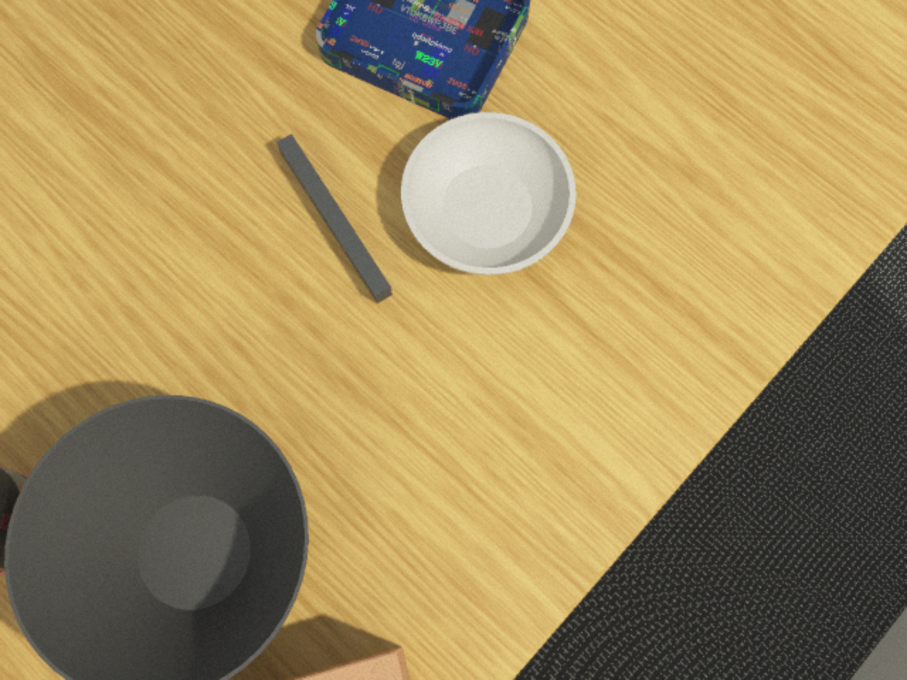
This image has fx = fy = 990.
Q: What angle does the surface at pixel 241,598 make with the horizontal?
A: 58°
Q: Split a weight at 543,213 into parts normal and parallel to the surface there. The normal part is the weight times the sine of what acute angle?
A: 57°
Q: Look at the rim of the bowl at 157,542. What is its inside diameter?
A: 0.12 m
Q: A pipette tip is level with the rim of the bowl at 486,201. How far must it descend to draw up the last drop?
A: 0.02 m
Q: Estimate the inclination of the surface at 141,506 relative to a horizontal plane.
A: 58°
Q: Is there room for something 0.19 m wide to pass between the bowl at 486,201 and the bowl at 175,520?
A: no
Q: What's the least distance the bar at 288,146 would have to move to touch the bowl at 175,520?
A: 0.10 m
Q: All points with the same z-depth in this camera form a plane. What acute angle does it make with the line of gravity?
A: 74°
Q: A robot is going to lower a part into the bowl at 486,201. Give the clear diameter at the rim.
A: 0.08 m
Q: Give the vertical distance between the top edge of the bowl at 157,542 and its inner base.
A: 0.06 m
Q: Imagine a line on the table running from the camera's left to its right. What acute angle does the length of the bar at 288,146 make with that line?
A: 58°
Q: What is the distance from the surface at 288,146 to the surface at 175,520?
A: 0.20 m
